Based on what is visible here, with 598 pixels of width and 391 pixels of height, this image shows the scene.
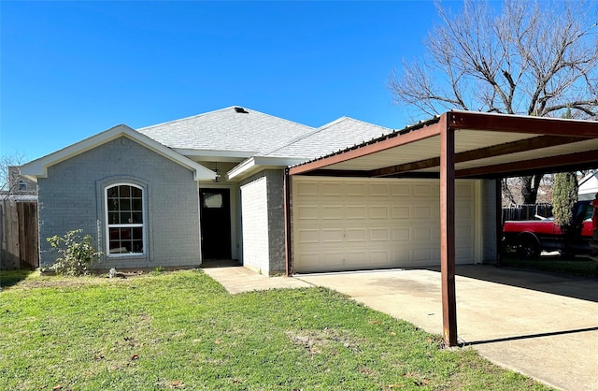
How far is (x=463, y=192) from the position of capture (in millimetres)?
11977

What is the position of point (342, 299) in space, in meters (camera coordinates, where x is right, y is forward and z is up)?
(0.74, 6.94, -1.79)

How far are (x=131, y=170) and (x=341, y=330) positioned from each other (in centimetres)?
805

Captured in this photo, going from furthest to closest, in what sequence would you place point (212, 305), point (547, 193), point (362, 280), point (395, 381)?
point (547, 193)
point (362, 280)
point (212, 305)
point (395, 381)

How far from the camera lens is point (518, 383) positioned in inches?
137

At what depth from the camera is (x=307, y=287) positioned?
8.16m

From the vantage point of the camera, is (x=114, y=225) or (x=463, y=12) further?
(x=463, y=12)

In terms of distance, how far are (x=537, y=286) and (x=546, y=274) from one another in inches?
80.5

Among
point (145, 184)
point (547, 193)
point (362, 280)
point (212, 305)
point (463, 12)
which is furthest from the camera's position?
point (547, 193)

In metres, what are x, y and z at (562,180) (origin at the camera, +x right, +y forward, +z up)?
(10.49, 16.08, 0.61)

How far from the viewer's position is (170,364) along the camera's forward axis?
4066 millimetres

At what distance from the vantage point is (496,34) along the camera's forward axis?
62.3 ft

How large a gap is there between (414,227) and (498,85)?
12560mm

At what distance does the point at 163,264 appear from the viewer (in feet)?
36.5

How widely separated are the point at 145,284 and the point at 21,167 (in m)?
4.43

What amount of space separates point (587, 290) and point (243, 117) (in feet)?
42.3

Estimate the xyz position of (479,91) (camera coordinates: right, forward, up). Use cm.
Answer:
(926, 2073, 534)

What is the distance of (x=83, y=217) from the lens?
1052 centimetres

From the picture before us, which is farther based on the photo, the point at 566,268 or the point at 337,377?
the point at 566,268

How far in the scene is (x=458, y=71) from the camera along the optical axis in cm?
2062

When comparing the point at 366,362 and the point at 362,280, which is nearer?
the point at 366,362

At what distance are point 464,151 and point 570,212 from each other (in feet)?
32.1

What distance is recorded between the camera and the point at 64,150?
33.7 ft
